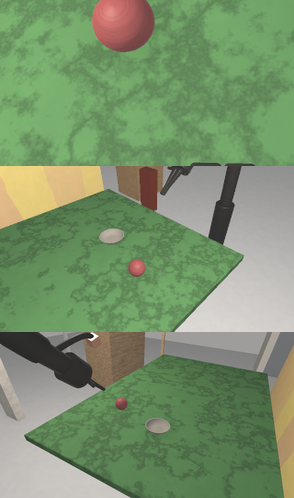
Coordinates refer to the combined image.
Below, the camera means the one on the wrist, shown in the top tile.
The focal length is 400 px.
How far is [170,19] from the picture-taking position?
39.2 cm

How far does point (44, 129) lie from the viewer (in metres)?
0.389

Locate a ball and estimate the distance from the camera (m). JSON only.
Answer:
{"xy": [123, 20], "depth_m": 0.344}

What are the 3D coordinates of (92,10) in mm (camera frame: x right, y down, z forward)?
(-56, -75, 422)

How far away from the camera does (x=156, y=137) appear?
354mm

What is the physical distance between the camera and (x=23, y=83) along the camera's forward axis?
41.3cm

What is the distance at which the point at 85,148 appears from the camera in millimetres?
370

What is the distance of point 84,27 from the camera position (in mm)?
417

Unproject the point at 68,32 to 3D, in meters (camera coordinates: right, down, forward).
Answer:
(-0.079, -0.052, 0.420)

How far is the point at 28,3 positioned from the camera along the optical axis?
44.9cm

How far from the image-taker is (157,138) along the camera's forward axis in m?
0.354
